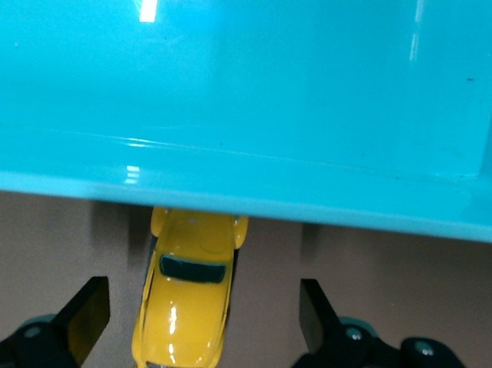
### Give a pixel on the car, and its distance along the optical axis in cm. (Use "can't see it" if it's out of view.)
(186, 287), 15 cm

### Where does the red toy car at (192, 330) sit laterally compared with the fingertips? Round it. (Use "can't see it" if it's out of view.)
can't see it

